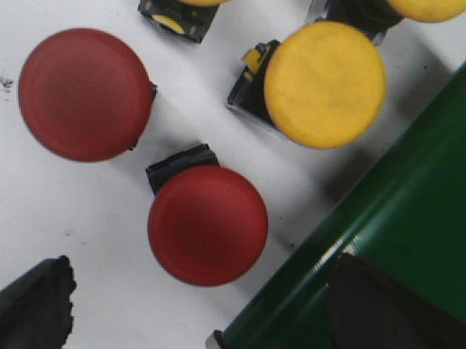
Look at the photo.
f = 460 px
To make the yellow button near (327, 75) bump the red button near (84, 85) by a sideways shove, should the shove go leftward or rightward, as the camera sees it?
leftward
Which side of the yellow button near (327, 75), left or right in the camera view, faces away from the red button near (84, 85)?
right
